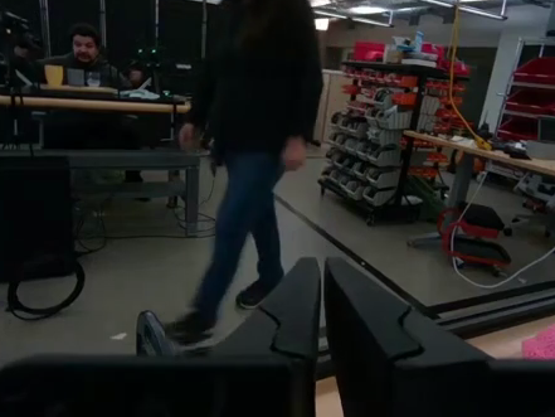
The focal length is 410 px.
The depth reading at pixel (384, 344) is 0.06 metres.
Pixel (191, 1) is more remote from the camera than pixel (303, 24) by 3.19 metres.
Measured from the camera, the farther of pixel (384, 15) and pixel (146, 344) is pixel (384, 15).
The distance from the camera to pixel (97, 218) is 2.99 metres.
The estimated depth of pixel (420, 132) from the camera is 3.13 metres.
